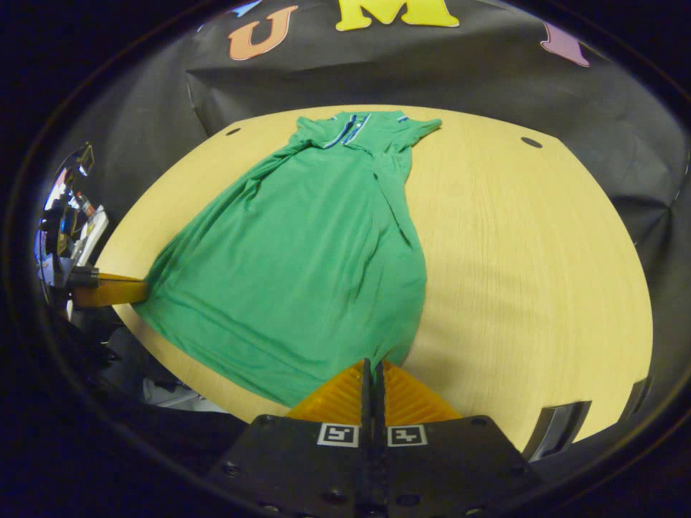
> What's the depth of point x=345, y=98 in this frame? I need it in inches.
21.8 inches
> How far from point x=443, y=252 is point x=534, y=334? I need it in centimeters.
12.5 centimeters
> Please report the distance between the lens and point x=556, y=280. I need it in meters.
0.160 meters
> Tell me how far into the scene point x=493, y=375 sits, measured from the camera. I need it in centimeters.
13.0 centimeters
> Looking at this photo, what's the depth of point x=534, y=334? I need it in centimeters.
13.8 centimeters
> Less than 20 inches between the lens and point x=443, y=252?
yes
